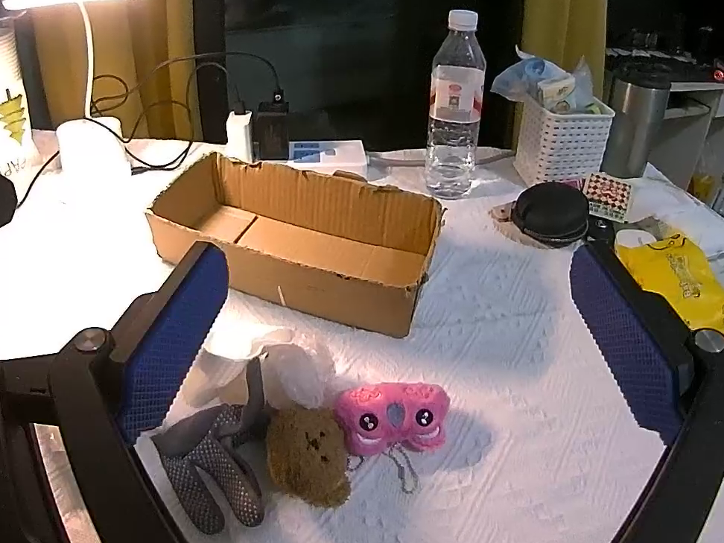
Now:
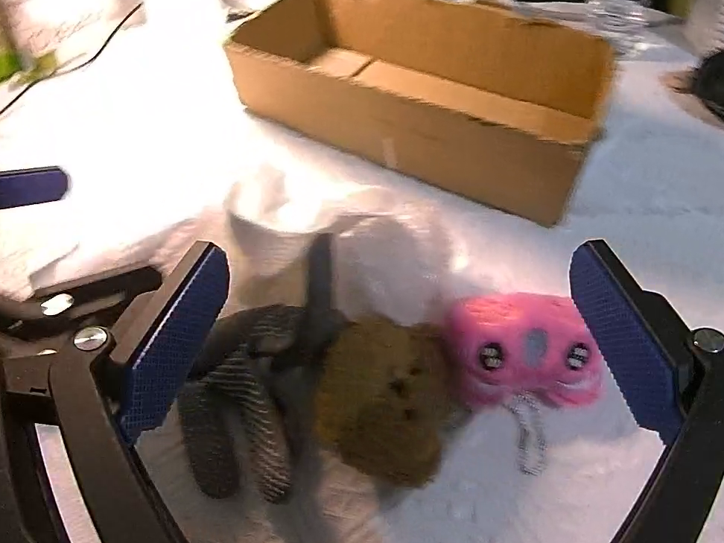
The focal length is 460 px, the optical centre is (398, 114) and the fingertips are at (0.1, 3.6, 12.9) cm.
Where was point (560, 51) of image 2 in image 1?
[401, 210]
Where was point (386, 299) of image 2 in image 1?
[298, 394]
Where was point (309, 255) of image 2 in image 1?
[247, 372]
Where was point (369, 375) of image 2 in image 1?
[295, 438]
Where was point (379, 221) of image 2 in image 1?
[287, 347]
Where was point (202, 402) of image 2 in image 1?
[188, 473]
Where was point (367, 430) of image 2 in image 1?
[302, 471]
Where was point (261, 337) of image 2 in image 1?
[222, 425]
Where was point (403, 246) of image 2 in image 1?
[303, 361]
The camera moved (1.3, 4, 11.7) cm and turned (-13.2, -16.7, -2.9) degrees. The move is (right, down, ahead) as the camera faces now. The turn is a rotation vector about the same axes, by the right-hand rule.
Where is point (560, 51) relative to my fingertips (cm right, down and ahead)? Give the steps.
In image 1: (401, 210)
Lens distortion: too large to triangulate
Depth by eye ≈ 31.0 cm
Right of the camera ≈ 11.5 cm
Down from the camera ≈ -4.5 cm
From the fingertips = (right, down, depth) − fingertips = (11.5, -4.5, 31.0) − (0.1, 3.6, 12.9) = (11.4, -8.1, 18.1) cm
If I closed now, would that point be between the fingertips? no
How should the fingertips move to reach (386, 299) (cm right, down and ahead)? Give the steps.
In image 1: (298, 394)
Lens distortion: too large to triangulate
Depth by eye ≈ 16.3 cm
Right of the camera ≈ -0.4 cm
Down from the camera ≈ 6.9 cm
From the fingertips = (right, down, depth) − fingertips = (-0.4, 6.9, 16.3) − (0.1, 3.6, 12.9) = (-0.5, 3.3, 3.4) cm
If I closed now, would that point be between the fingertips? no
